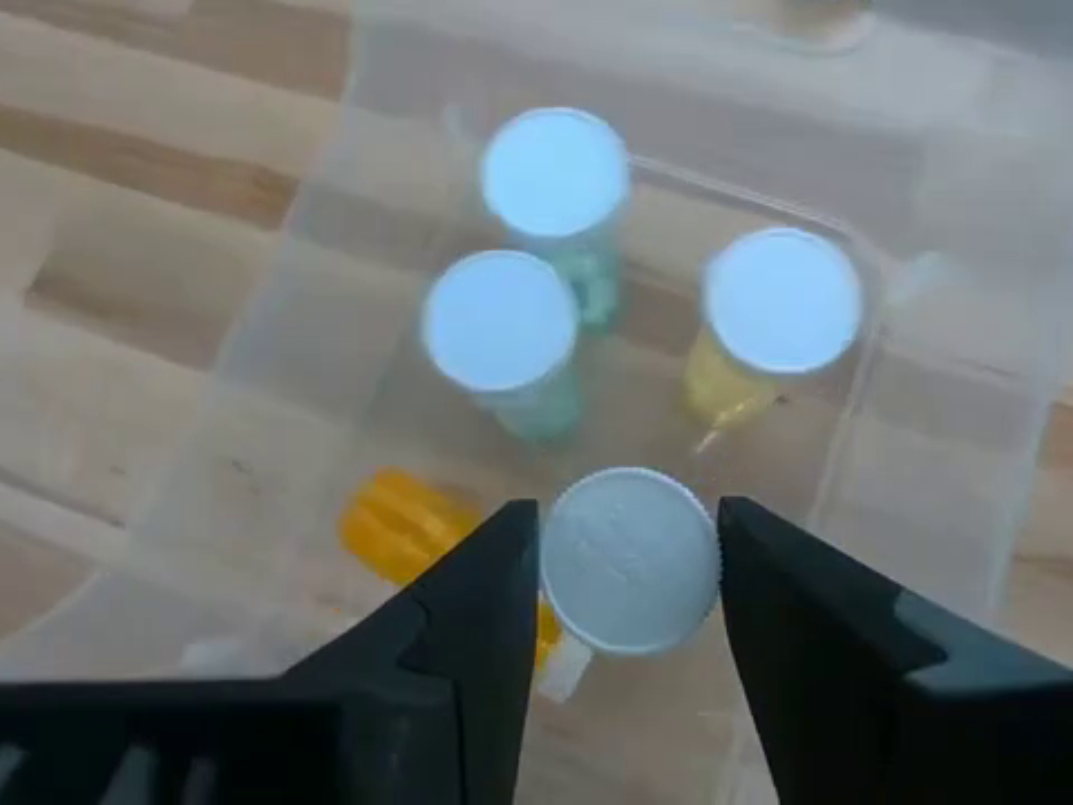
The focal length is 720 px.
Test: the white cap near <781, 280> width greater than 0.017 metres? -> yes
